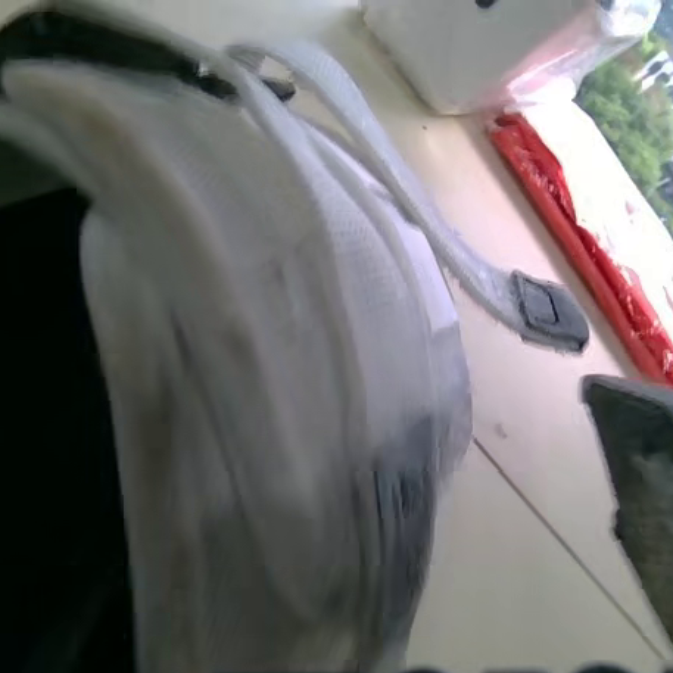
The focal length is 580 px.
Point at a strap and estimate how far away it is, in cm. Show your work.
Location: (544, 315)
Endpoints: (269, 46), (578, 351)
Apparent size = sqrt((578 - 269)**2 + (351 - 46)**2) = 434 px
Actual size ~ 9.3 cm
Distance = focal length * actual size / apparent size = 580 * 9.3 / 434 = 12.4 cm
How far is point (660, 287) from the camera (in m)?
0.45
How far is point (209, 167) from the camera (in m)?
0.08
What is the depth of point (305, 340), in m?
0.08
